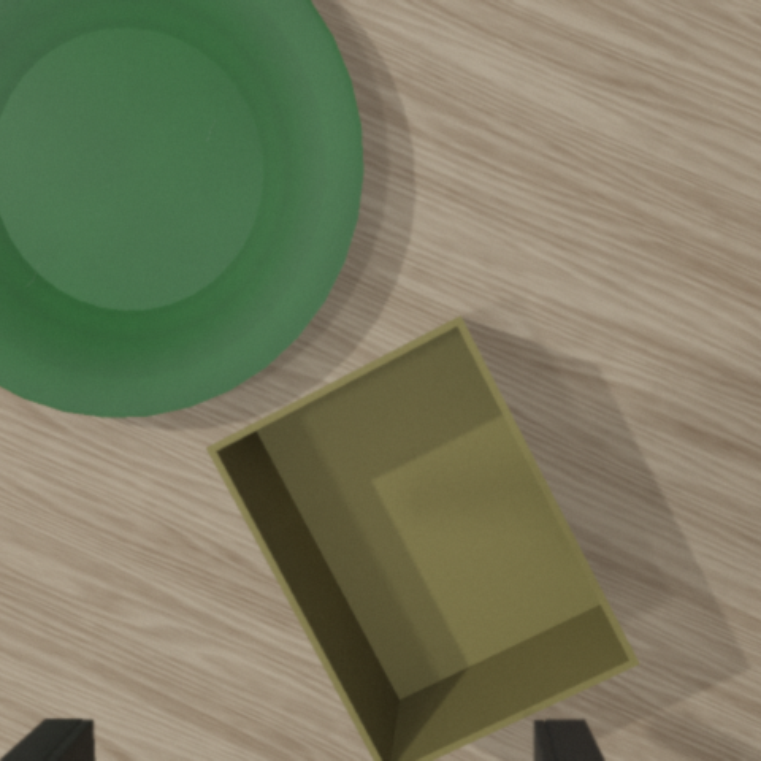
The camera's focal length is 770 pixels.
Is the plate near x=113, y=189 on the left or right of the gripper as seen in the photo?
left
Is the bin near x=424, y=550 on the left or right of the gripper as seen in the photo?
right
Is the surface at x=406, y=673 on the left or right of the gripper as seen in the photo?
right
